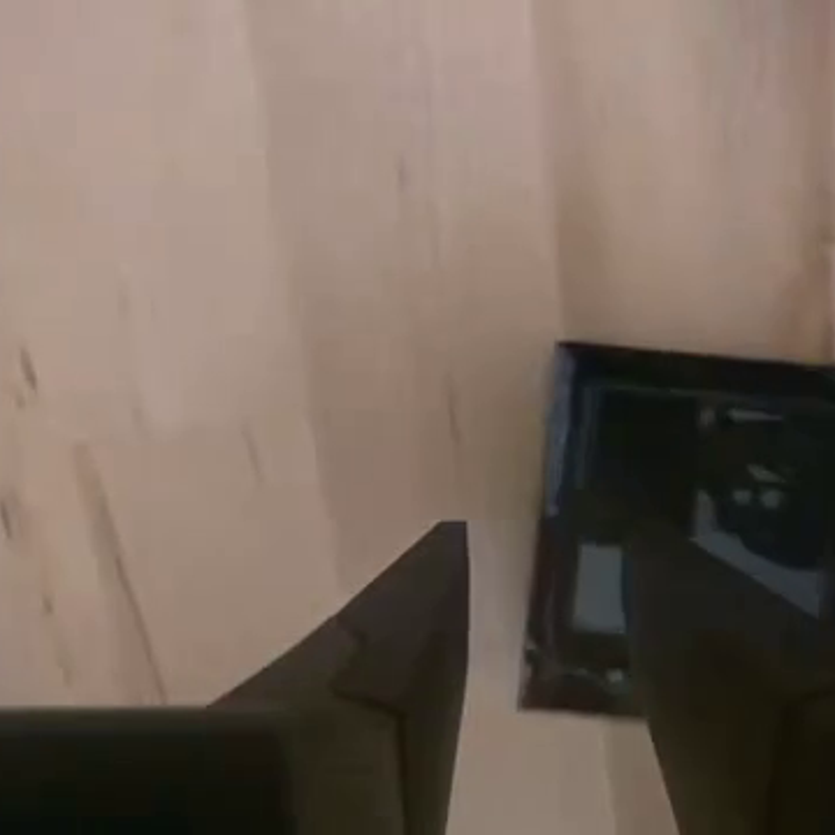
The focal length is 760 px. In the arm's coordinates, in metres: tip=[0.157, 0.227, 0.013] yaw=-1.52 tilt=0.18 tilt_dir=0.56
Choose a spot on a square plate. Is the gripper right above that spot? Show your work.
Square plate: at (741, 523)
Spot straight below the gripper: (550, 520)
Gap right in the picture ≈ 0.029 m
Gap up in the picture ≈ 0.001 m
Picture right, in the arm's axes = (cos(yaw), sin(yaw)) = (cos(-1.52), sin(-1.52)) = (0.051, -0.999)
Picture up, in the arm's axes = (-sin(yaw), cos(yaw)) = (0.999, 0.051)
Move = gap right × picture right + gap up × picture up = 0.029 × (0.051, -0.999) + 0.001 × (0.999, 0.051) = (0.002, -0.029) m
Target = tip + move = (0.157, 0.227) + (0.002, -0.029) = (0.159, 0.198) m
Distance to move = √(0.002² + (-0.029)²) = 0.029 m
Lined up (within 0.02 m)? 0.029 ≥ 0.02, so no
